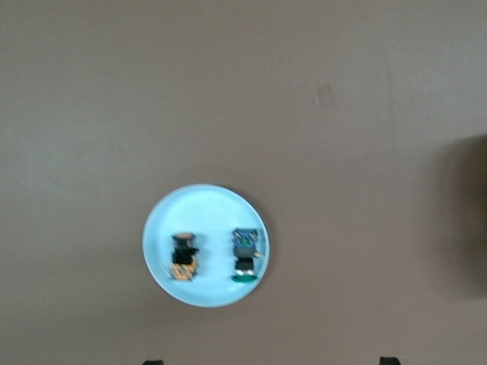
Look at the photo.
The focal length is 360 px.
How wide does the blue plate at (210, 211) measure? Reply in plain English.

186 mm

